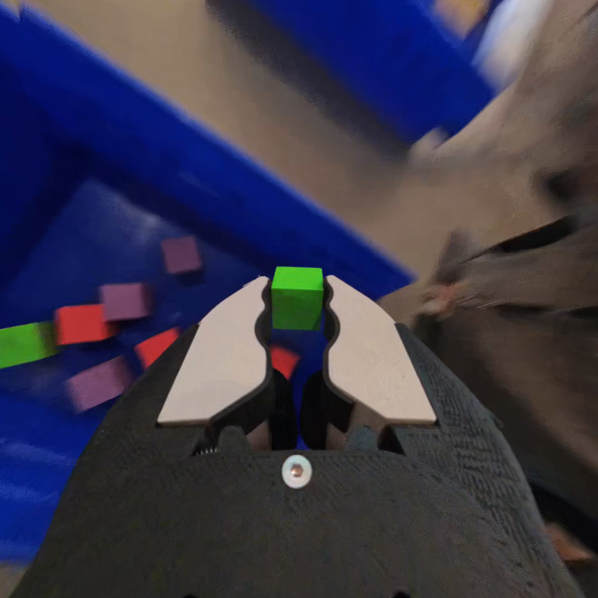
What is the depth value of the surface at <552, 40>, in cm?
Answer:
It's 147.6 cm away.
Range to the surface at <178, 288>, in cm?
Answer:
Around 22.0 cm.
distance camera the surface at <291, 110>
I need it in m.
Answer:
It's roughly 0.252 m from the lens.
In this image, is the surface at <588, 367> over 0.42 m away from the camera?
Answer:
no
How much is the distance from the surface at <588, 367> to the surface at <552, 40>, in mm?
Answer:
Just about 2327 mm.
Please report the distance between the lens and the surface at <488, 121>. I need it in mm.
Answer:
Looks like 340 mm.
